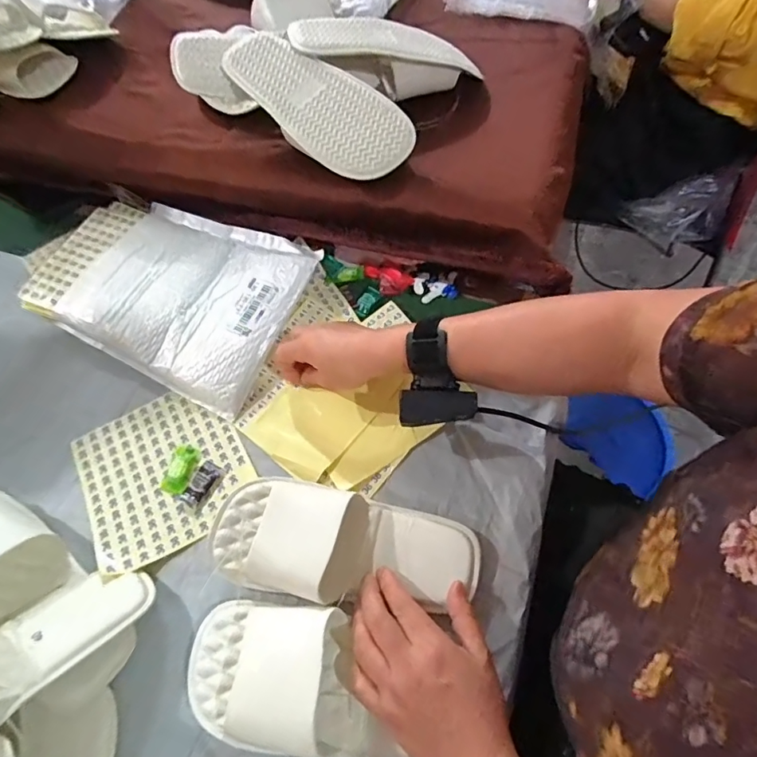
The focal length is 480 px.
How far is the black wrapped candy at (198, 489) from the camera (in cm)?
47.9
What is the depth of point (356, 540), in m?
0.404
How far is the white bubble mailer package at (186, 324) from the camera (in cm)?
57.8
